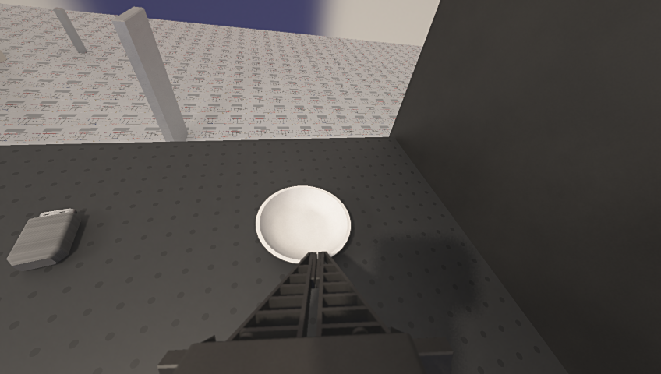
Q: Is the plug at [44, 240] less than 30 cm away from where the picture was taken?
[a] No
[b] Yes
A: b
Q: Is the spot at [295, 117] less than 400 cm away from where the picture was taken?
[a] Yes
[b] No
A: a
Q: Is the bowl at [302, 223] less than 10 cm away from where the picture was taken?
[a] Yes
[b] No
A: b
Q: Is the spot at [83, 183] less than 10 cm away from where the picture was taken?
[a] Yes
[b] No
A: b
Q: Is the spot at [468, 262] less than 10 cm away from where the picture was taken?
[a] Yes
[b] No
A: b
